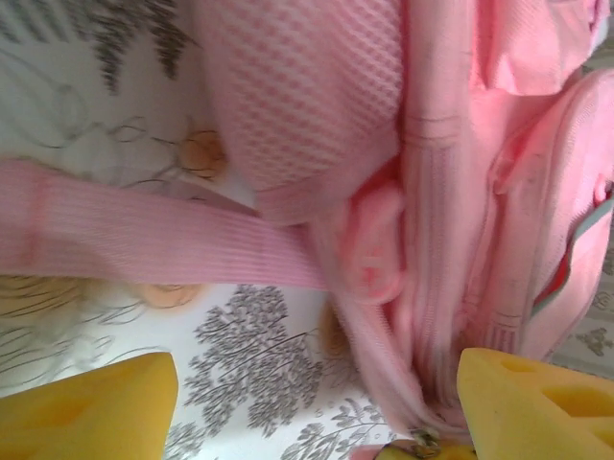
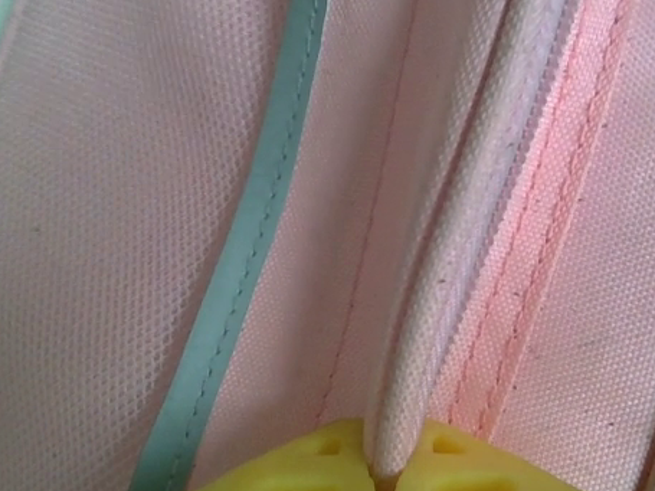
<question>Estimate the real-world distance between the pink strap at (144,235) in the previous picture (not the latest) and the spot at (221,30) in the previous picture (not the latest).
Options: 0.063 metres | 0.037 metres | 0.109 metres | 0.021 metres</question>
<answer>0.063 metres</answer>
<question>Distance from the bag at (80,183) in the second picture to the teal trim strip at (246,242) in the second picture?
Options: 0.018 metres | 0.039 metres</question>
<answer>0.039 metres</answer>
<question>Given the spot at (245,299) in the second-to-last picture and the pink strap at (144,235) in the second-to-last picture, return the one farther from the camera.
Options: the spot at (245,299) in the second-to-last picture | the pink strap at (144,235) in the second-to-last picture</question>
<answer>the spot at (245,299) in the second-to-last picture</answer>
